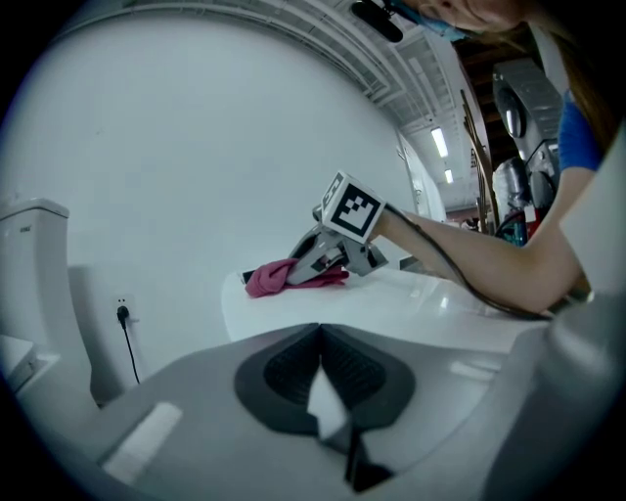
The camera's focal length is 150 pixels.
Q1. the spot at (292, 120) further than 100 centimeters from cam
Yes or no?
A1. No

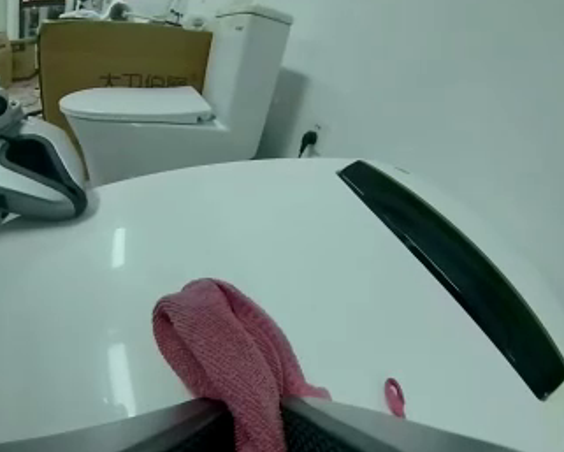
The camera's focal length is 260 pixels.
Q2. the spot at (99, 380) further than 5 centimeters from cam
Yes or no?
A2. Yes

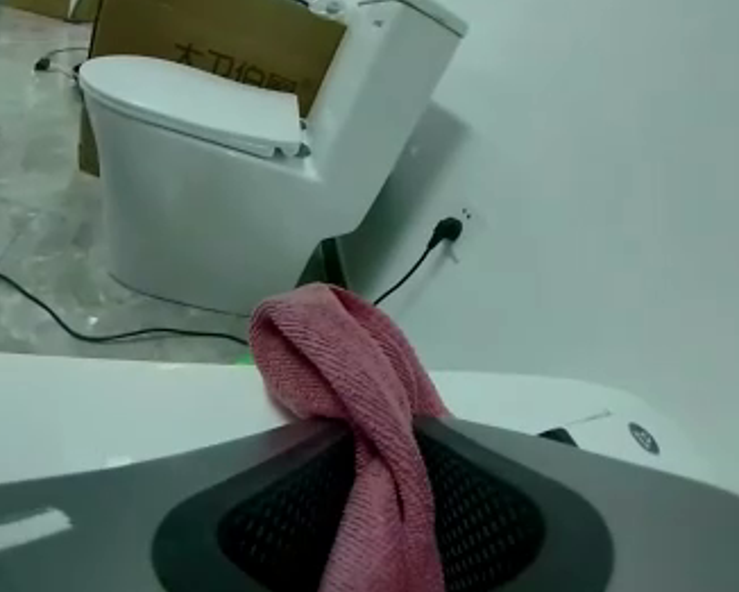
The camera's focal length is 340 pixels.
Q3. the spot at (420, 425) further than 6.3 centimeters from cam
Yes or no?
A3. Yes

